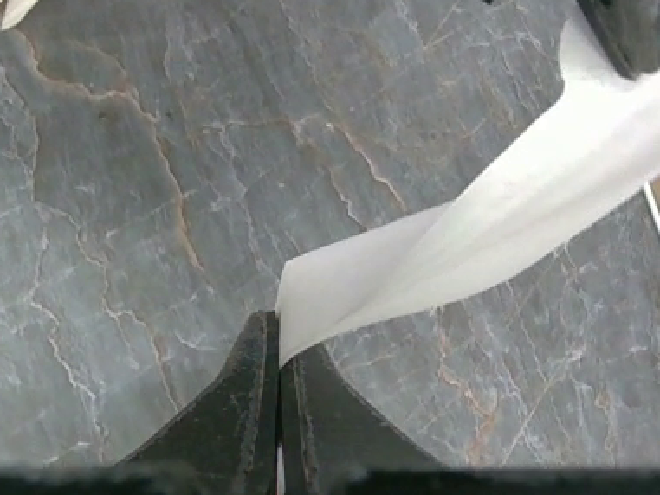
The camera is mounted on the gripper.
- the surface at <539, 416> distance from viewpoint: 15.3 inches
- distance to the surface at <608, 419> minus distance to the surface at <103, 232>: 4.0 inches
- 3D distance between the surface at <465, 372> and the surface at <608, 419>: 3.7 inches
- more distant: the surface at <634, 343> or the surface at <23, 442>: the surface at <634, 343>
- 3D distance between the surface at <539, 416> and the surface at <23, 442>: 9.8 inches
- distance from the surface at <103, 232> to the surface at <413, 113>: 6.2 inches
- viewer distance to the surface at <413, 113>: 14.3 inches
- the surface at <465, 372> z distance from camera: 14.6 inches
